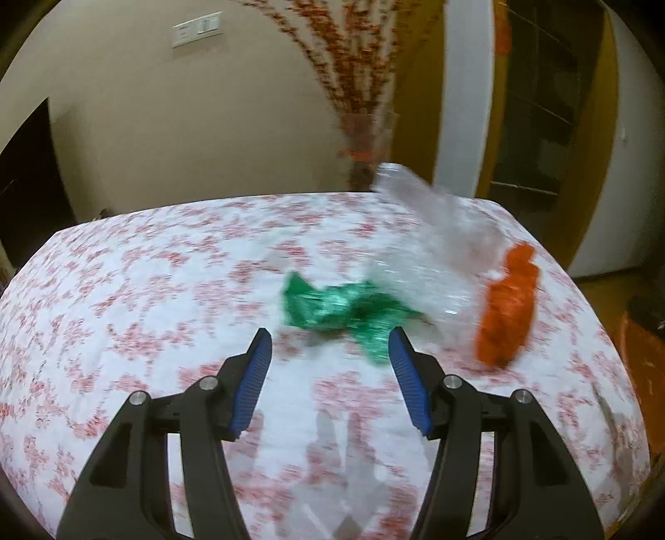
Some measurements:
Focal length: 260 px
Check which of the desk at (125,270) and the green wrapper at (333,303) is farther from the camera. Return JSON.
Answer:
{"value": "desk"}
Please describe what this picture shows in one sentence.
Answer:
A robotic gripper's two fingers are positioned before a table with a red-and-white patterned cover, on which crumpled green, clear and orange plastic items lie, with a vase of dried stems behind.
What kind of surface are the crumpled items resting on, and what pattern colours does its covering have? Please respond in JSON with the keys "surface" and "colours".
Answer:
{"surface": "table", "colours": ["white", "red"]}
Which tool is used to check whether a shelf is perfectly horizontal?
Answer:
A spirit level
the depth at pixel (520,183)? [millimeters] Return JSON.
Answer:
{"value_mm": 1099}
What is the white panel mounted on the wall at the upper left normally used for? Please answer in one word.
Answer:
Switching
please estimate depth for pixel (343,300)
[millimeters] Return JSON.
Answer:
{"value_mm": 200}
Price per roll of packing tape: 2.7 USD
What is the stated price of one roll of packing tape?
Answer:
The stated price is 2.7 USD per roll.
